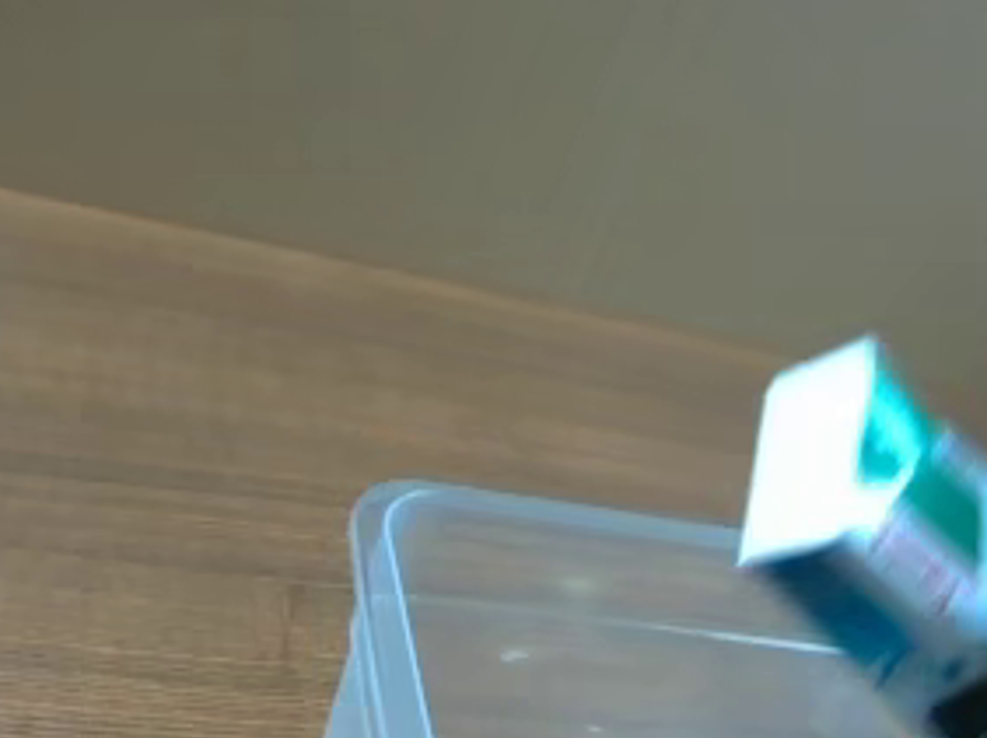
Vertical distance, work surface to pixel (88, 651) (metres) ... 0.000
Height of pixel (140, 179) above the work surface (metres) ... 0.023
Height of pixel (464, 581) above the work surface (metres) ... 0.071
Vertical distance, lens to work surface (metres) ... 0.251
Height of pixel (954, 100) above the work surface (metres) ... 0.172
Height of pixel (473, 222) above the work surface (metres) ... 0.040
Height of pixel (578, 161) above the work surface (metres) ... 0.087
